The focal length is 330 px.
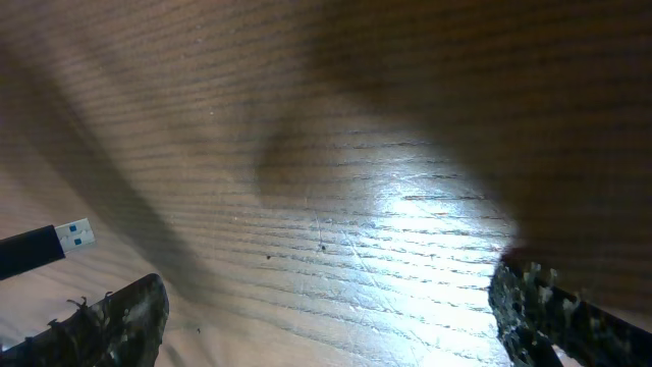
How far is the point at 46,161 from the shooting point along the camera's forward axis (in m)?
0.173

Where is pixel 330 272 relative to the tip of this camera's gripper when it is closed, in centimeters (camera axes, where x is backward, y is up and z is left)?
(-2.5, 0.2, -0.3)

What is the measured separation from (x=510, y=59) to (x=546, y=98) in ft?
0.040

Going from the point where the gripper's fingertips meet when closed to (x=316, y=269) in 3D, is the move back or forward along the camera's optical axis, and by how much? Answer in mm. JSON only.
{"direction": "forward", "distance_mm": 27}

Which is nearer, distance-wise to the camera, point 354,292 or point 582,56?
point 582,56

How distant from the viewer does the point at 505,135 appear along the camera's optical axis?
81 mm

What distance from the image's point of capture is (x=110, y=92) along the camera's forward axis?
134 mm

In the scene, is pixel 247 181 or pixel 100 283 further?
pixel 100 283

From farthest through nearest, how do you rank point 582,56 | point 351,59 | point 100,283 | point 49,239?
point 100,283, point 49,239, point 351,59, point 582,56

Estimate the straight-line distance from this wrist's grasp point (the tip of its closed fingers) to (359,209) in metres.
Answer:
0.031

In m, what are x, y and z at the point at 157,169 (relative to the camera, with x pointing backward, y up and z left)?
(-0.139, 0.005, 0.070)

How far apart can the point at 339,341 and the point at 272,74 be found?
0.102 meters

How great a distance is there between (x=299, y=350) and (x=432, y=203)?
0.091 metres

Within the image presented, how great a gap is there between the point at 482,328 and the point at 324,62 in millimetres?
94

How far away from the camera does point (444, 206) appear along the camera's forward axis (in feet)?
0.307

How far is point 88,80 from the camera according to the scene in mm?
137

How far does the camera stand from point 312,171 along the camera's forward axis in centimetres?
10.8

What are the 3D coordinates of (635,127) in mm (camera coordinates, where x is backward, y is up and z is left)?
(-70, 12, -67)

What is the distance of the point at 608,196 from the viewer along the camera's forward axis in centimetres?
7.7

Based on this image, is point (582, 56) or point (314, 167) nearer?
point (582, 56)

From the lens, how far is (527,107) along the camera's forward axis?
0.077m

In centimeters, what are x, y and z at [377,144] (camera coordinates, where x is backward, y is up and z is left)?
(-9.6, 1.1, -1.6)

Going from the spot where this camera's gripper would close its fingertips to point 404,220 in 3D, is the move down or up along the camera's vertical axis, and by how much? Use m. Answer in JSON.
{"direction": "up", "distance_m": 0.023}

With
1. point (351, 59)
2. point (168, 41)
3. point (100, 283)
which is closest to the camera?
point (351, 59)

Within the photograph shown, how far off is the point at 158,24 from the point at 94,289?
17.2 cm

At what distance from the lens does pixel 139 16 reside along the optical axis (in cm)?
11.5

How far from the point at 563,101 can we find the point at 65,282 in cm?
27.8
